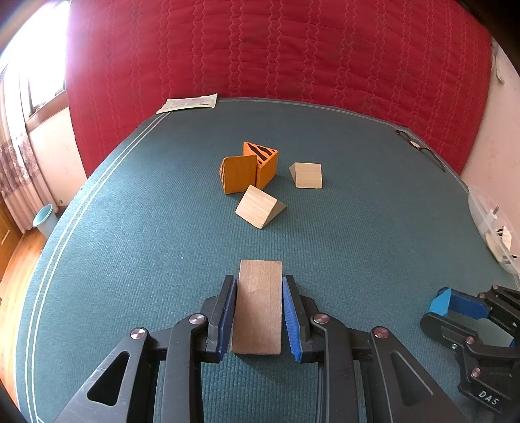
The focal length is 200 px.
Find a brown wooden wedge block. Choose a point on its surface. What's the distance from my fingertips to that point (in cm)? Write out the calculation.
Where the fingertips would meet: at (261, 281), depth ≈ 13.1 cm
Brown wooden wedge block: at (257, 207), depth ≈ 16.4 cm
Forward = object depth − fingertip depth = 16.4 − 13.1 = 3.3 cm
Right of the fingertips ≈ -0.4 cm
Down from the fingertips ≈ -5.2 cm
Straight-line distance = √(forward² + right² + down²) = √(3.3² + (-0.4)² + (-5.2)²) = 6.2 cm
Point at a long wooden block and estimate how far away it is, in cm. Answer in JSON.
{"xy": [257, 326], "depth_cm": 10.1}
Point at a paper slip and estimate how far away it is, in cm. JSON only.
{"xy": [172, 104], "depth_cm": 39.6}
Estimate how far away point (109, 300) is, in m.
0.110
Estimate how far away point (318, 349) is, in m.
0.065
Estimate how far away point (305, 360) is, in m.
0.065
